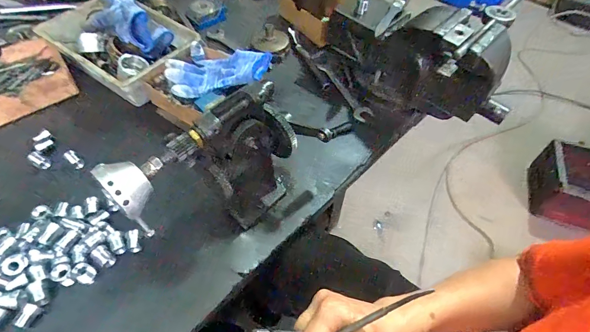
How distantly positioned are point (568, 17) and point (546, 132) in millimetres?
978

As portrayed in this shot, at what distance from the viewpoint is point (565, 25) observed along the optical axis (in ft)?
6.764

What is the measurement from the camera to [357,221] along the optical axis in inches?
45.07

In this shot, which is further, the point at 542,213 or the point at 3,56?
the point at 542,213

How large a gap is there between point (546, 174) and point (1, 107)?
1458mm

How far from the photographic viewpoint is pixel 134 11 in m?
0.580

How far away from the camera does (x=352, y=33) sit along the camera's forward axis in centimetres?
60.7

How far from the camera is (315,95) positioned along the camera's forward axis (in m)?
0.618

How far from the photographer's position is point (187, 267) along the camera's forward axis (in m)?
0.434

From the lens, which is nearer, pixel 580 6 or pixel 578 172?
pixel 578 172

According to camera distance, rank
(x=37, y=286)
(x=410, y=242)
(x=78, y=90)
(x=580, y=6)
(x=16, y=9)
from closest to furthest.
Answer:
(x=37, y=286) < (x=78, y=90) < (x=16, y=9) < (x=410, y=242) < (x=580, y=6)

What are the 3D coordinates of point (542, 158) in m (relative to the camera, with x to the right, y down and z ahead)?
(0.845, -0.024, 1.157)

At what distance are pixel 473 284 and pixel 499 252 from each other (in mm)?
903

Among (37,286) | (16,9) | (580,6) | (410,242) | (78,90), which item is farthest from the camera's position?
(580,6)

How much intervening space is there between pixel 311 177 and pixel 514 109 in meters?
1.514

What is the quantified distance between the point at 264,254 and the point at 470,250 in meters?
0.890

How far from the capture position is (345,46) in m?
0.654

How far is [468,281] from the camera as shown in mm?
388

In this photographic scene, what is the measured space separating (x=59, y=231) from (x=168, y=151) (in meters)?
0.198

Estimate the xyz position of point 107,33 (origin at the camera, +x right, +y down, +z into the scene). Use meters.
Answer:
(-0.335, -0.237, 0.606)

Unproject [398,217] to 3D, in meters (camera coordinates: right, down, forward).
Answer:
(0.346, 0.173, 1.136)

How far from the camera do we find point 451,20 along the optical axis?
0.503 meters
